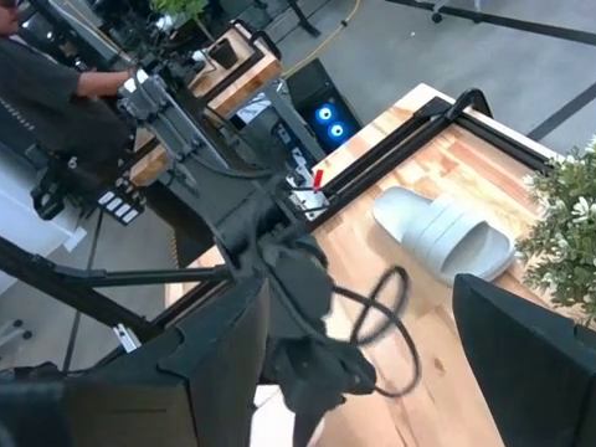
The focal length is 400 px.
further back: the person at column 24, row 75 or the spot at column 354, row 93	spot at column 354, row 93
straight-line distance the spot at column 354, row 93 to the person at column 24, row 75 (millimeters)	1980
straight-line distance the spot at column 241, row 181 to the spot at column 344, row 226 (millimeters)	381
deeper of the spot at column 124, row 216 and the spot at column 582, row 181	spot at column 124, row 216
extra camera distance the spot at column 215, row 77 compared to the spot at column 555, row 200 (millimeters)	1570
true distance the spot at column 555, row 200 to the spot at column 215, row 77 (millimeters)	1796
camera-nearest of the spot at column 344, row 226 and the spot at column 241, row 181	spot at column 241, row 181
